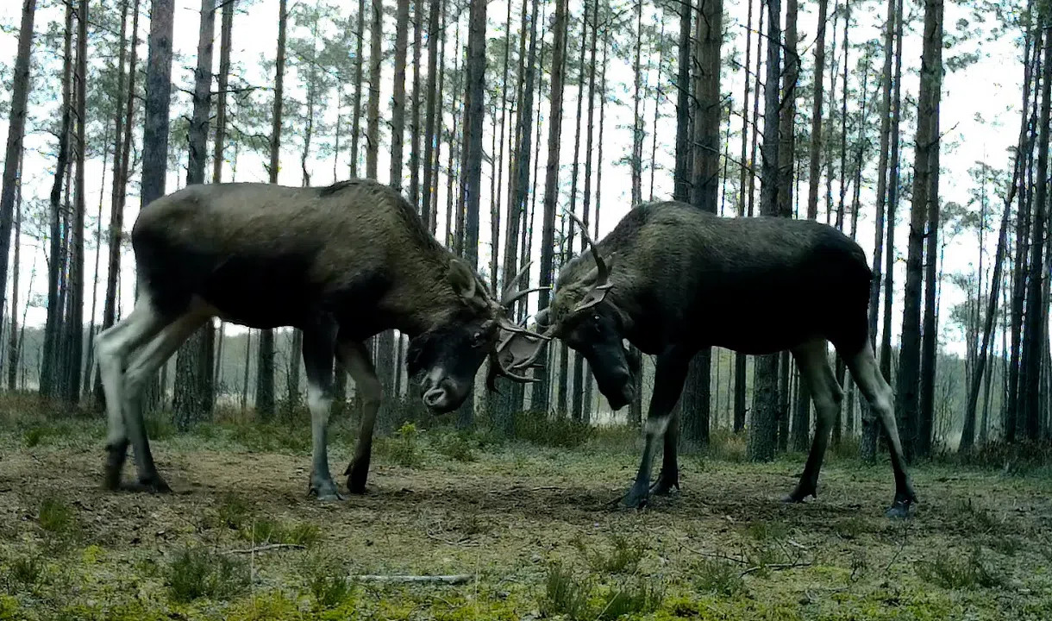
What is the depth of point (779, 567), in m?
5.205
